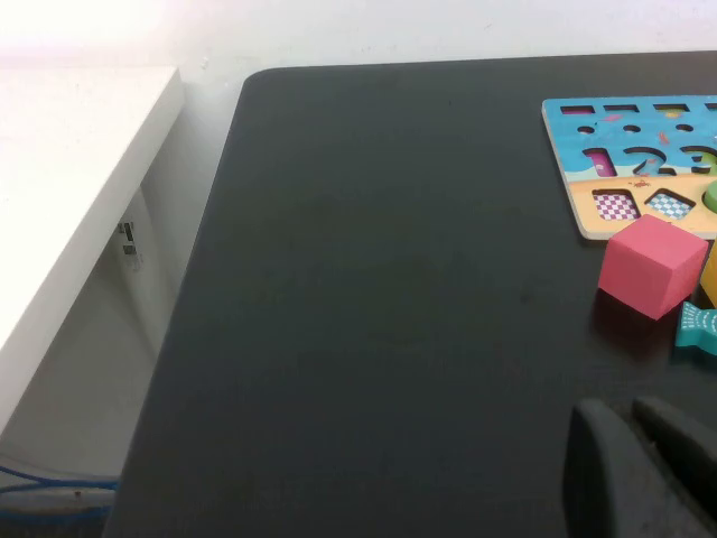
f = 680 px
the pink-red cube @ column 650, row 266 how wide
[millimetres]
53 mm
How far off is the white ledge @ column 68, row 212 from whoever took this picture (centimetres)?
46.4 cm
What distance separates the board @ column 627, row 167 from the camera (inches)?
19.2 in
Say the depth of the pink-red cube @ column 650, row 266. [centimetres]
36.5 cm
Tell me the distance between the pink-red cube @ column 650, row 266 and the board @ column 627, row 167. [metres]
0.146 m
